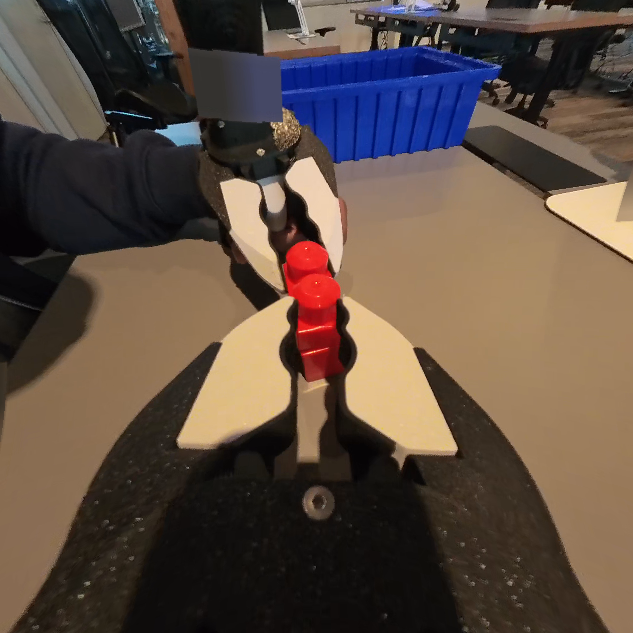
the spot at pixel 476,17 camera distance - 195 centimeters
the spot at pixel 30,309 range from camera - 26 centimeters
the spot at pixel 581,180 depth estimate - 37 centimeters
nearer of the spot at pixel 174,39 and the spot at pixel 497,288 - the spot at pixel 497,288
